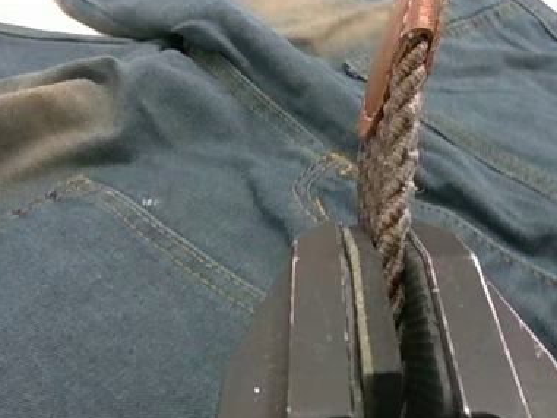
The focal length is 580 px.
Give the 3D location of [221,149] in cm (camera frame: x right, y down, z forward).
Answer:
(-2.4, -2.6, 25.7)

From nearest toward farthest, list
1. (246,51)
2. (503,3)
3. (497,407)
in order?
1. (497,407)
2. (246,51)
3. (503,3)

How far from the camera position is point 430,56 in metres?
0.08

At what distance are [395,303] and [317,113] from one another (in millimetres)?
202

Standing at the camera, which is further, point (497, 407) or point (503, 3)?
point (503, 3)

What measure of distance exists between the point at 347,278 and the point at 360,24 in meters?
0.32

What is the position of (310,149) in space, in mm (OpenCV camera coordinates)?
(15, -26, 255)

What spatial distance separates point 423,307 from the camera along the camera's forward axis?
6.7 centimetres

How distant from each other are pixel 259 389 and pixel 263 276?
136mm

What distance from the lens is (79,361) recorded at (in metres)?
0.17

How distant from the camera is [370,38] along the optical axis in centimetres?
34.1

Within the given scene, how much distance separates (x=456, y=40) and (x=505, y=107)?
0.08 m

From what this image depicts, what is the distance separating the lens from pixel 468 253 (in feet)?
0.24

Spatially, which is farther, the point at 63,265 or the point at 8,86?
the point at 8,86

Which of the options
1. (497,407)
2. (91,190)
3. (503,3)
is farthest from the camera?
(503,3)

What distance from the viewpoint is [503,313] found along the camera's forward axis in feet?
0.21

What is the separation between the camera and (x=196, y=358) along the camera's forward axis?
173 mm

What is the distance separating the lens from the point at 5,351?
0.18 m

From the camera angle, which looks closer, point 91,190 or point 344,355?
point 344,355

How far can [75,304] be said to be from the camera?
0.619ft

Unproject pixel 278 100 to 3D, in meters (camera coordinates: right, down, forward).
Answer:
(0.001, -0.052, 0.281)

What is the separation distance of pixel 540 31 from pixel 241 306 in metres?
0.29

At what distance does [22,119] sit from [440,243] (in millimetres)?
215
